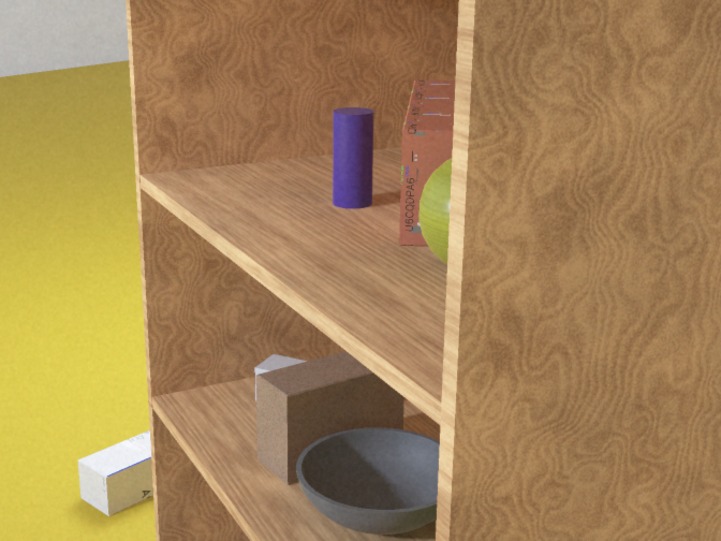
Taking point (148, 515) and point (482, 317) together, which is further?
point (148, 515)

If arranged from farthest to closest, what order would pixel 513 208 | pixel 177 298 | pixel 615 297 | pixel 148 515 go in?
pixel 148 515
pixel 177 298
pixel 615 297
pixel 513 208

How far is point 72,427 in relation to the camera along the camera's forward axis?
42.00 inches

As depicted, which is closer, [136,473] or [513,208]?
[513,208]

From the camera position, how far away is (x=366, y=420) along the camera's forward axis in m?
0.661

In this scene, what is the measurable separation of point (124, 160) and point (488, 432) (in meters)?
1.892

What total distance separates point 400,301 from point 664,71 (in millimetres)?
162

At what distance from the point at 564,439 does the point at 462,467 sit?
0.046 meters

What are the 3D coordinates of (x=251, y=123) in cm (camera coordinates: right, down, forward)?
(-7.4, -10.0, 72.4)

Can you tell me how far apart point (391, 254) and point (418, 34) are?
27.4cm

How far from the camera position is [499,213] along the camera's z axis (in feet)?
1.174

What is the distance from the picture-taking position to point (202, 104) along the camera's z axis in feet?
2.307

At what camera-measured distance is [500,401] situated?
38.3cm

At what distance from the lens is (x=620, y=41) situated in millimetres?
360

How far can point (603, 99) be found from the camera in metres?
0.364

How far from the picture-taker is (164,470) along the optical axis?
0.773 m

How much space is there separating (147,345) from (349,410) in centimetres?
17.1

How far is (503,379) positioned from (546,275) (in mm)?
40

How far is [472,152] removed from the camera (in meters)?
0.345

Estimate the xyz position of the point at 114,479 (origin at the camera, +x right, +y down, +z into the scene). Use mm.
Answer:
(-212, 180, 908)

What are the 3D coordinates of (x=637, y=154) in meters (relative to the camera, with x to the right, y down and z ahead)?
(0.098, -0.041, 0.379)

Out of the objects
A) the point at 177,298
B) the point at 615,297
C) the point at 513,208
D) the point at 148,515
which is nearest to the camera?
the point at 513,208

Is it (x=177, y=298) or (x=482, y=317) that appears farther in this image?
(x=177, y=298)
